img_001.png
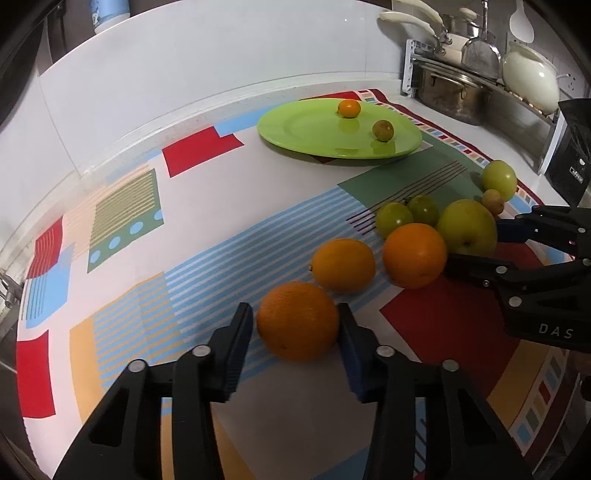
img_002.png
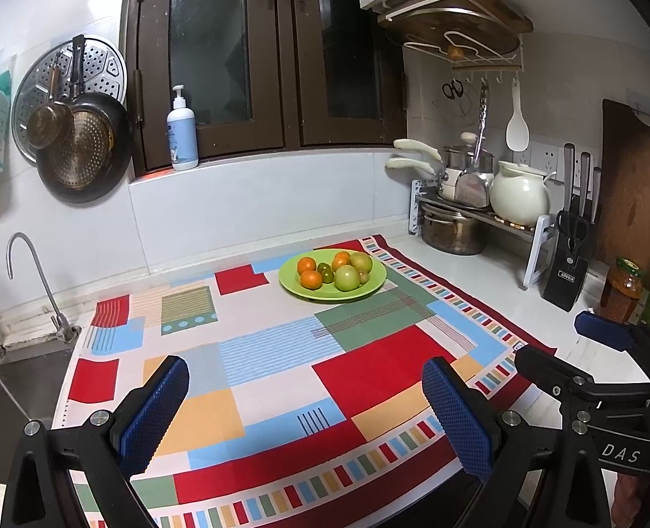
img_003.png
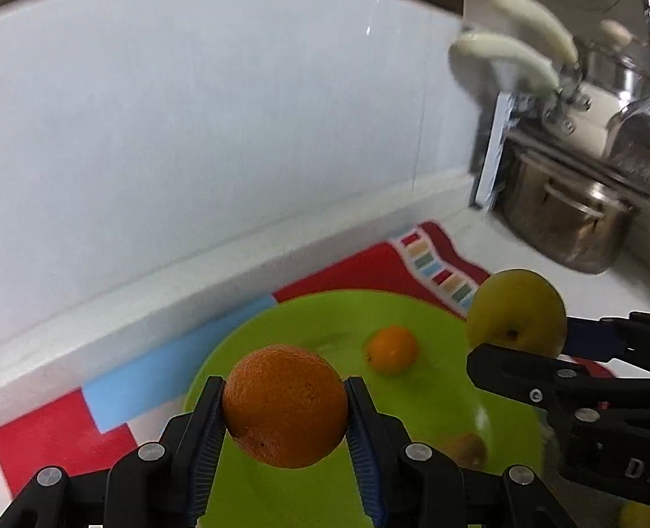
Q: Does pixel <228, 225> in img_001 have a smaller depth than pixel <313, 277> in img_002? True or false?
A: true
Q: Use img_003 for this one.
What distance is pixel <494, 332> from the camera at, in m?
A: ~0.144 metres
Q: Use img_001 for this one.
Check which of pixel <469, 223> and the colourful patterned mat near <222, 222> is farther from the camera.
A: the colourful patterned mat near <222, 222>
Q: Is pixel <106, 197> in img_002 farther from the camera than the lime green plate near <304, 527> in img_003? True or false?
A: true
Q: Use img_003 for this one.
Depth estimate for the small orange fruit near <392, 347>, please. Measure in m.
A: ~0.217 metres
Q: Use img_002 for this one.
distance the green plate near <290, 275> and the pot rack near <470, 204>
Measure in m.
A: ~0.466 metres
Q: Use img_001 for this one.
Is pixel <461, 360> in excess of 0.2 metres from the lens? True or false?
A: false
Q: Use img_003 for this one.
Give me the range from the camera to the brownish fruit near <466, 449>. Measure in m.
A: ~0.162 metres
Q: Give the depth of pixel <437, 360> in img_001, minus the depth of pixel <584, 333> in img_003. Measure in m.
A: -0.035 metres
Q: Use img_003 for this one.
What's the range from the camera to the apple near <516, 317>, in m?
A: ~0.137 metres
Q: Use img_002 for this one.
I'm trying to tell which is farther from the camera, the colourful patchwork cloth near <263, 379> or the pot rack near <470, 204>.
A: the pot rack
